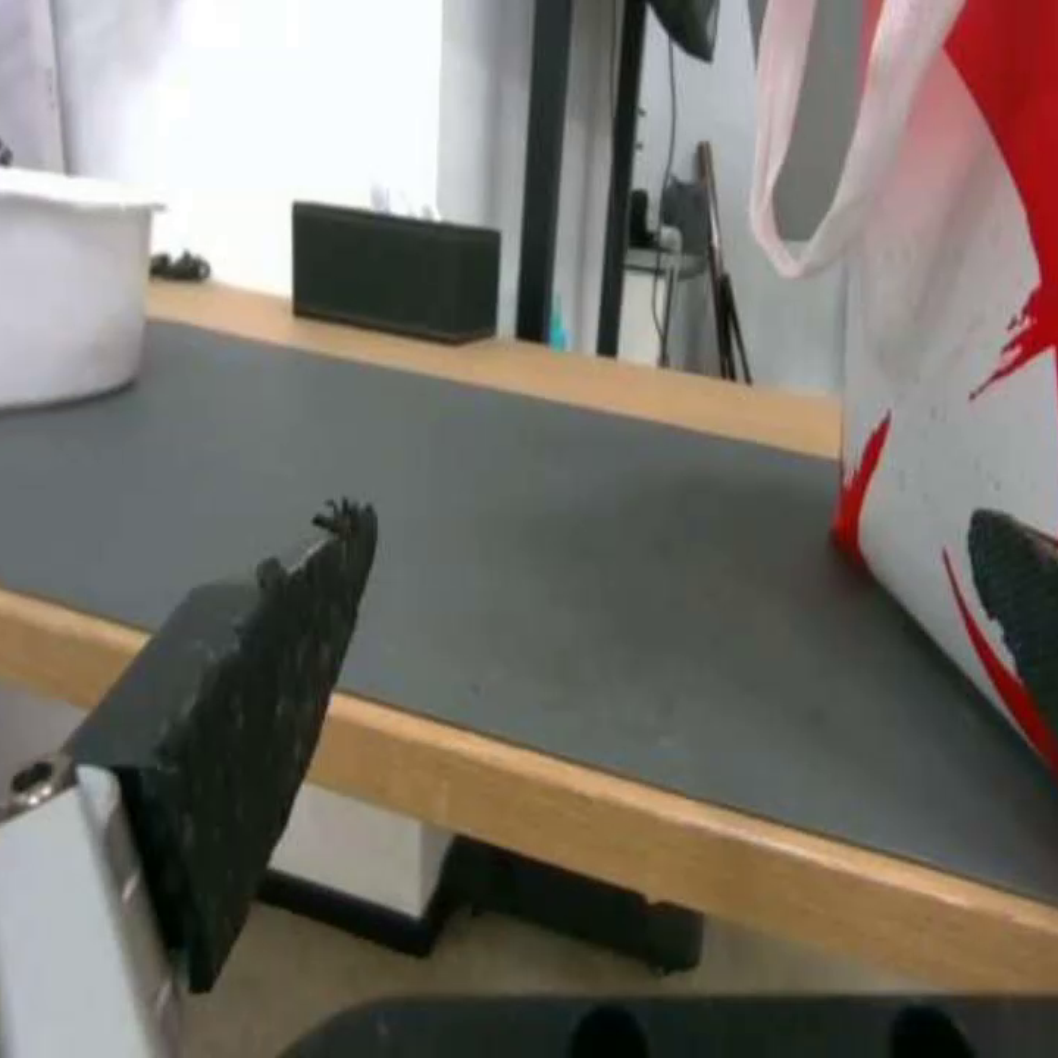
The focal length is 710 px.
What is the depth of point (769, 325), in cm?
296.9
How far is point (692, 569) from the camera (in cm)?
36.6
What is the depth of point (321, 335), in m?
0.733
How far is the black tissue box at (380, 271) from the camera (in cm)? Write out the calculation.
True size ≈ 22.8 cm
Opposite edges: (293, 258), (497, 290)
Size in the image = sqrt((497 - 293)^2 + (290 - 258)^2) = 206 px
Distance from the camera = focal length * true size / size in the image = 710 * 22.8 / 206 = 78.6 cm
